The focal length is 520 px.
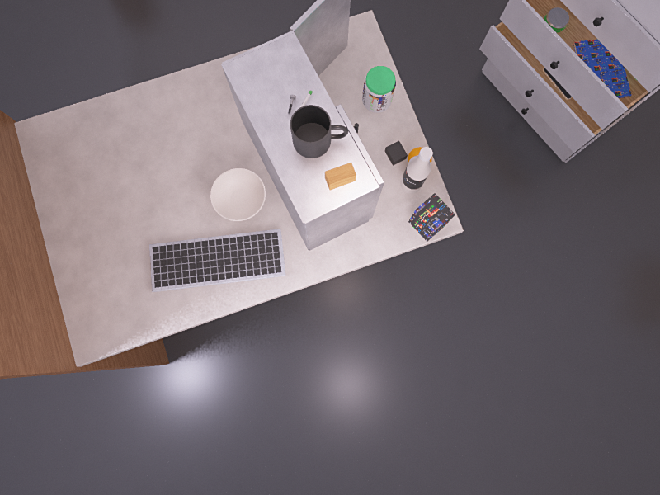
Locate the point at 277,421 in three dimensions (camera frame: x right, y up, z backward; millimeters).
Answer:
(-212, -706, -2120)

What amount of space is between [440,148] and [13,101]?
1.953m

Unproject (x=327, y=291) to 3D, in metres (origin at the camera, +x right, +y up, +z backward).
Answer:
(-0.012, -0.187, -2.224)

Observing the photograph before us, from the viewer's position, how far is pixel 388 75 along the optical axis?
1404 mm

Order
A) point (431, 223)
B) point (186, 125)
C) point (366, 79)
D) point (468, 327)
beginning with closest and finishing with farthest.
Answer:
point (431, 223)
point (366, 79)
point (186, 125)
point (468, 327)

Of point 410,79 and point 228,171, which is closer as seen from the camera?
point 228,171

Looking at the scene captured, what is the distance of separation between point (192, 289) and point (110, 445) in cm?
109.6

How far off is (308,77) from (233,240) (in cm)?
48.2

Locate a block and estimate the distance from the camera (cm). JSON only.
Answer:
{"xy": [396, 153], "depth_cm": 145.5}

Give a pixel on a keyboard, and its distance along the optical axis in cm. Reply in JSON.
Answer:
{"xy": [216, 260], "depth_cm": 141.1}

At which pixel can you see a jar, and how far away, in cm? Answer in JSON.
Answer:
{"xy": [379, 89], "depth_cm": 139.6}

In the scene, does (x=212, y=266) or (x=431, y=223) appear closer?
(x=431, y=223)

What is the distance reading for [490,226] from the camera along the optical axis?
228.3cm

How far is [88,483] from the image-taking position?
2.071 meters

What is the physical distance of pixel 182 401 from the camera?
213.4 cm

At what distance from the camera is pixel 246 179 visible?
4.758 feet

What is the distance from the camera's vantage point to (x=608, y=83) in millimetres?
1874

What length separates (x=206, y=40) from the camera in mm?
2451

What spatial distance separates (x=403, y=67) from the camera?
2.429 m

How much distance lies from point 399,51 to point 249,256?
1.499 metres
